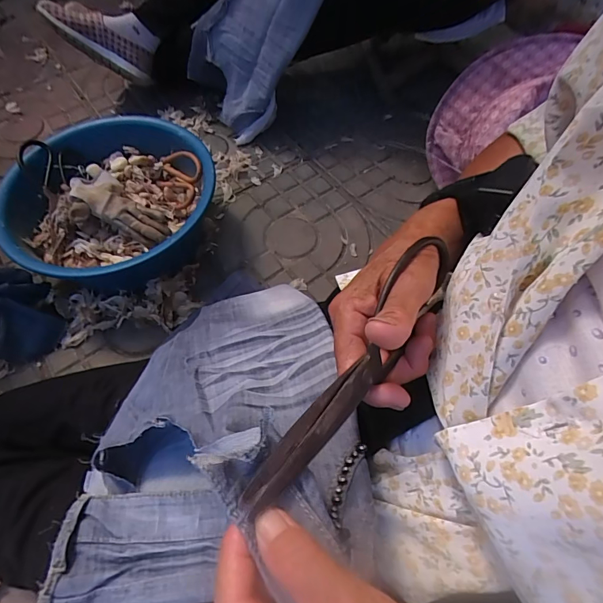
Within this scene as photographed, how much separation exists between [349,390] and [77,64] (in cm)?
111.1

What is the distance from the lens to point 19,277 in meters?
0.594

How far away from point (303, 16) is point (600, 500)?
2.402ft

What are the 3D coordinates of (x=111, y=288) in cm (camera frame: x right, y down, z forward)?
(-31.0, -2.2, 63.2)

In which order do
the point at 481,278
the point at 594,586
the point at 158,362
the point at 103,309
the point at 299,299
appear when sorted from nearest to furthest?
the point at 594,586 < the point at 481,278 < the point at 158,362 < the point at 299,299 < the point at 103,309

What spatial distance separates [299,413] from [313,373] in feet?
0.120

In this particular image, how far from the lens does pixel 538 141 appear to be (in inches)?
12.28

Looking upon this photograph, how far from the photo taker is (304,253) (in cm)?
70.6

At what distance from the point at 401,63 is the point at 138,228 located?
63.4cm

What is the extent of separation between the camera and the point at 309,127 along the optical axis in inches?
31.77

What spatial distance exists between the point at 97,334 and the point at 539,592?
631 millimetres

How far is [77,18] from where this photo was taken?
73.2 cm

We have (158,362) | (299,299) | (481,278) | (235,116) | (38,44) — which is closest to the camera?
(481,278)

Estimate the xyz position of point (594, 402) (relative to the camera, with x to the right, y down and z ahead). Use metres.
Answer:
(0.114, 0.039, 0.161)

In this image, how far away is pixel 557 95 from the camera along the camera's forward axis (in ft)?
0.873

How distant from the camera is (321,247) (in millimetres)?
712

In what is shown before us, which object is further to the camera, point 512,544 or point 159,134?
point 159,134

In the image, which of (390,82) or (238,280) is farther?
(390,82)

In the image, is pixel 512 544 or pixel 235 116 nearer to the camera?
pixel 512 544

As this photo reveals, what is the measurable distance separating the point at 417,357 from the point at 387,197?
0.556m

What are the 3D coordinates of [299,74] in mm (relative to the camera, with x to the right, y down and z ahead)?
(-7, -496, 857)

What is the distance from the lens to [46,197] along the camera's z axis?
63.4cm

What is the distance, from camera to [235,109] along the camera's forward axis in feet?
2.550
